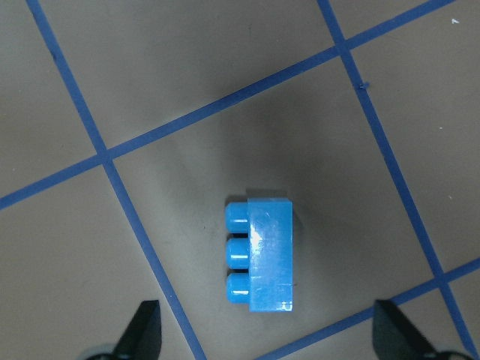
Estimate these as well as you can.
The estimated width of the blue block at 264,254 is 5.7 cm.
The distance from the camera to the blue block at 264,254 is 29.5 cm.
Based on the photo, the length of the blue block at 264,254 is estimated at 9.7 cm.
